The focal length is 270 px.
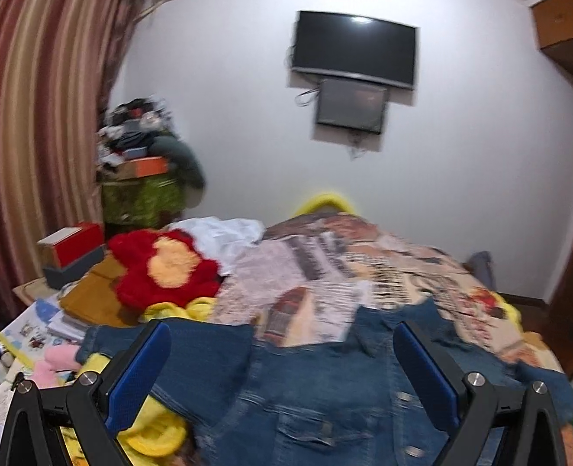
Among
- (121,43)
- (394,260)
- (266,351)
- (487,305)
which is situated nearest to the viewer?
(266,351)

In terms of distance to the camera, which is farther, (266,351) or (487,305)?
(487,305)

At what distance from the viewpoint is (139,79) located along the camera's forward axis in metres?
1.58

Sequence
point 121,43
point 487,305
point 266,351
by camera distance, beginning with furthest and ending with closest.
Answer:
point 121,43 > point 487,305 > point 266,351

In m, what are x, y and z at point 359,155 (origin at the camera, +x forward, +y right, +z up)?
(1.518, 0.442, 0.472)

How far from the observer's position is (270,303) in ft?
1.72

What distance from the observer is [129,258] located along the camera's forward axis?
0.55 meters

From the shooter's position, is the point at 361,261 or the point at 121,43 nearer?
the point at 361,261

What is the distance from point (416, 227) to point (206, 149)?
58.16 inches

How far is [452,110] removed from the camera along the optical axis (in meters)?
1.28

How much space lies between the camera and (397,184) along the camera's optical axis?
5.005ft

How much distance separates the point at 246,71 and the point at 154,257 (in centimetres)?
141.5

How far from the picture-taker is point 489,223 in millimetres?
1442

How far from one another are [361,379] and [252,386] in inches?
6.59

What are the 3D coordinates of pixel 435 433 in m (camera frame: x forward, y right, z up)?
(0.228, 0.194, -0.254)

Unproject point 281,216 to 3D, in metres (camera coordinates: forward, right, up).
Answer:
(1.747, -0.030, 0.110)

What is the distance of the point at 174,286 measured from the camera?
555mm

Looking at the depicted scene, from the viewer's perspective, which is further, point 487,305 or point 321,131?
point 321,131

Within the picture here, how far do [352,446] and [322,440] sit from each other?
41 millimetres

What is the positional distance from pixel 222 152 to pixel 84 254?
111.0 centimetres

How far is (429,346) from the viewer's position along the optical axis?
8.5cm

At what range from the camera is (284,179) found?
1663 millimetres

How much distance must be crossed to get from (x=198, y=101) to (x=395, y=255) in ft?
5.13
